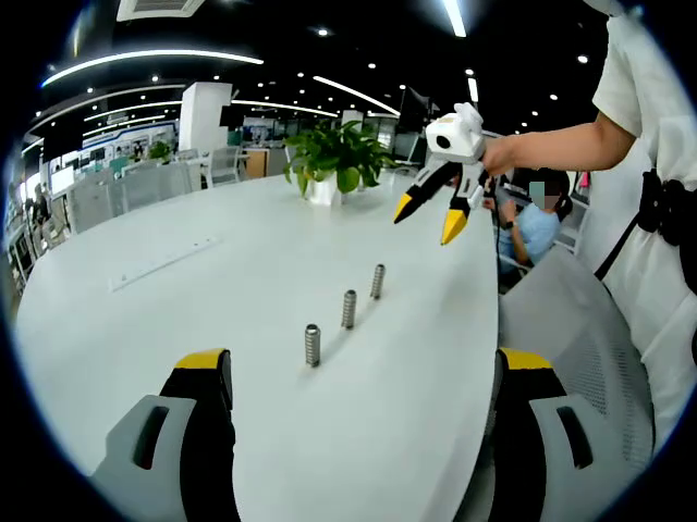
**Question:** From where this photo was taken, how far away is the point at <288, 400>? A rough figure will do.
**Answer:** about 7 inches

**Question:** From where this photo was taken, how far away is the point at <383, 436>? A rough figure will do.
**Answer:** about 6 inches

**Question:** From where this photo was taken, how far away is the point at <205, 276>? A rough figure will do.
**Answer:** about 13 inches

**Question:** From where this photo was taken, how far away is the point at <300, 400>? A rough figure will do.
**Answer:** about 8 inches

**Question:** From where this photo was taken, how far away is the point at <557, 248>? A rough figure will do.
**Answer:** about 11 inches

